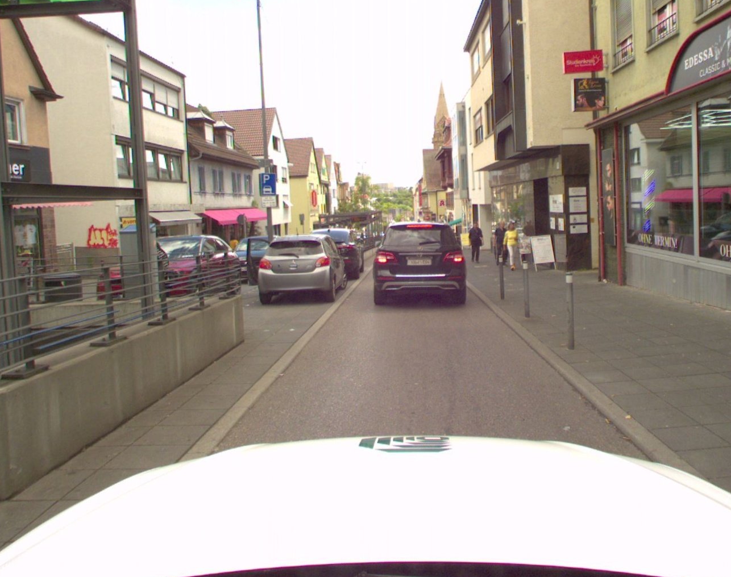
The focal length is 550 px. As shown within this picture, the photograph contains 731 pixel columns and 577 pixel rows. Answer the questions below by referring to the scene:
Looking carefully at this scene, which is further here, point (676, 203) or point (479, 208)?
point (676, 203)

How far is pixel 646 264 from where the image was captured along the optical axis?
10512mm

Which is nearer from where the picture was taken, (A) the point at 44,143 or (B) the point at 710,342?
(B) the point at 710,342

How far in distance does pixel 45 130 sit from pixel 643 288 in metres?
19.5

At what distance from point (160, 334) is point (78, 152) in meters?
22.0

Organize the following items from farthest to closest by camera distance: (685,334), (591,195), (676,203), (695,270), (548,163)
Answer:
(676,203)
(548,163)
(591,195)
(695,270)
(685,334)

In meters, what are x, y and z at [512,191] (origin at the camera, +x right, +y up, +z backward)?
(6.34, 4.15, -23.04)

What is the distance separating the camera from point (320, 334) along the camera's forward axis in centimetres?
837

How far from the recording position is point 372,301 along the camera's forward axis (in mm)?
11884

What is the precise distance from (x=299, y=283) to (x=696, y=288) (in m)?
7.34

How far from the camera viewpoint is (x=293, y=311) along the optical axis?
35.1 ft

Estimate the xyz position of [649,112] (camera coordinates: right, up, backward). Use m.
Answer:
(5.31, 3.25, -9.74)

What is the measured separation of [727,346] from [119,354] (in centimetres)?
614

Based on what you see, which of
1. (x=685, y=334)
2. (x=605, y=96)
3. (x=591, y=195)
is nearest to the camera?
(x=685, y=334)

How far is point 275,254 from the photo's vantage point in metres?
11.8

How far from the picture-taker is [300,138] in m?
71.3

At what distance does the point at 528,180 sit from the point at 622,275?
30.2 feet

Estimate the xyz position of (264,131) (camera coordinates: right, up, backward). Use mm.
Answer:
(-8953, 13929, -48629)

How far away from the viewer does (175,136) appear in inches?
1181

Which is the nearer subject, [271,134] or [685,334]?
[685,334]

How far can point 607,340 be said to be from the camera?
270 inches

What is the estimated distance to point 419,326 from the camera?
346 inches

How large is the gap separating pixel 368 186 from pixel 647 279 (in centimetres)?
4456
